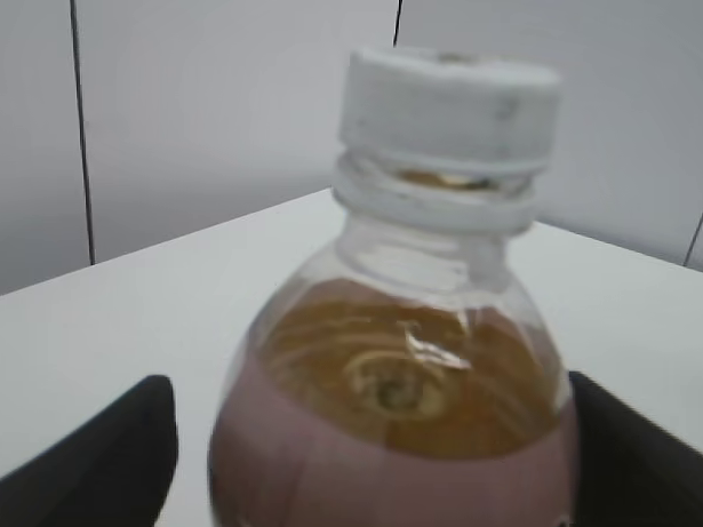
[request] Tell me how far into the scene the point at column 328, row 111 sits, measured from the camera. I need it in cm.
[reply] 71.0 centimeters
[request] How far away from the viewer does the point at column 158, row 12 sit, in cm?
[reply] 50.0 centimeters
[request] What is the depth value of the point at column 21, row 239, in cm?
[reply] 48.0 centimeters
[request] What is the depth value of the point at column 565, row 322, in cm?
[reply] 46.9 centimeters
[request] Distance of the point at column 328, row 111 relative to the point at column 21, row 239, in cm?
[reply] 38.2 centimeters
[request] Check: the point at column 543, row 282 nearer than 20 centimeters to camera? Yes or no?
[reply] no
